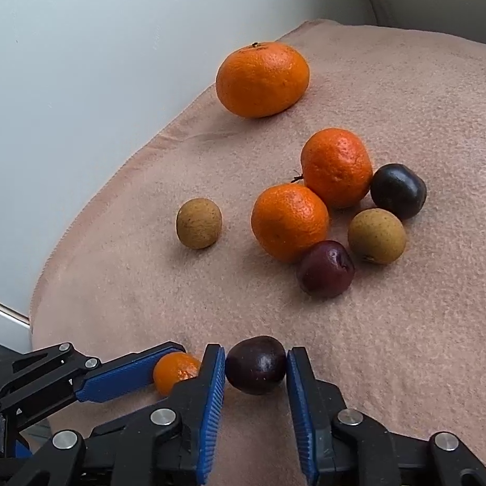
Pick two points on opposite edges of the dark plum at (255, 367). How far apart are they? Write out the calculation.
Real size: about 2.2 cm
Edges: (255, 336), (255, 395)
Size in the image = 395 - 336 = 59 px
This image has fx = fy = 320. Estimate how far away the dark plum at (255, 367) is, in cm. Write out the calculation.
Distance = focal length * real size / size in the image = 320 * 2.2 / 59 = 11.9 cm
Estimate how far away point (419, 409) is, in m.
0.10
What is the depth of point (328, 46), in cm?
25.0
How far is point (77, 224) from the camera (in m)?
0.27
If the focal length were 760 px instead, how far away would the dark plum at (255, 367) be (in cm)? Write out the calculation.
Distance = focal length * real size / size in the image = 760 * 2.2 / 59 = 28.3 cm
